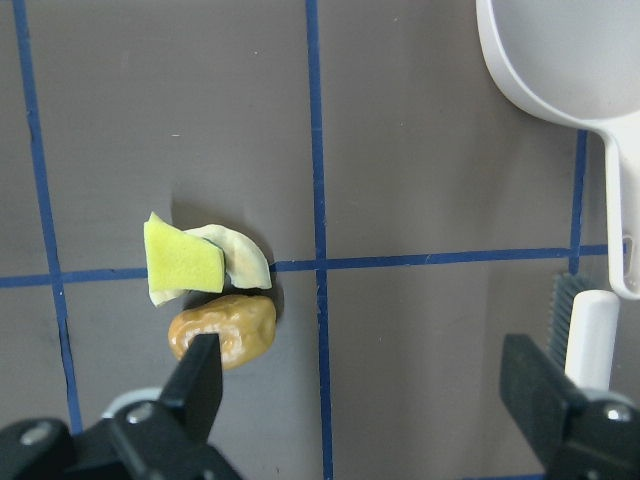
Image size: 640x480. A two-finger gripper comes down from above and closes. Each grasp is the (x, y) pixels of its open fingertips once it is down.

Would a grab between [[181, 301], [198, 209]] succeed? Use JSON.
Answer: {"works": true}

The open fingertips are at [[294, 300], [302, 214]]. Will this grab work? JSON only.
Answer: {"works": false, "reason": "misses"}

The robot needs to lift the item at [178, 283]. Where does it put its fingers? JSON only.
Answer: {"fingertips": [[211, 295], [215, 220]]}

